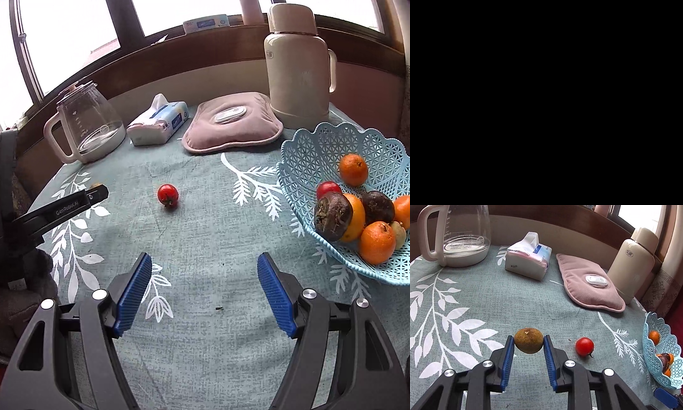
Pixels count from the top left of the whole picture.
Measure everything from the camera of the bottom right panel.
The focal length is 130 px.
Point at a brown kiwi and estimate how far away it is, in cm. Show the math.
Position in the image: (528, 340)
Edge pixels: (514, 340), (543, 340)
Span in pixels = 543 - 514 = 29 px
True span ≈ 2.7 cm
Depth = focal length * true span / span in pixels = 130 * 2.7 / 29 = 12.1 cm
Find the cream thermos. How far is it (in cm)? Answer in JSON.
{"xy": [633, 261], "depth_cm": 25.4}
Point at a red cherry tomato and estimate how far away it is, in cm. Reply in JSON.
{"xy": [584, 346], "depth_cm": 16.1}
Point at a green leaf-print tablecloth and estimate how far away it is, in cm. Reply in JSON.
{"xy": [466, 297], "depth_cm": 19.8}
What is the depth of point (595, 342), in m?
0.192
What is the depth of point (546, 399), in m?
0.119
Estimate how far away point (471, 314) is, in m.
0.180
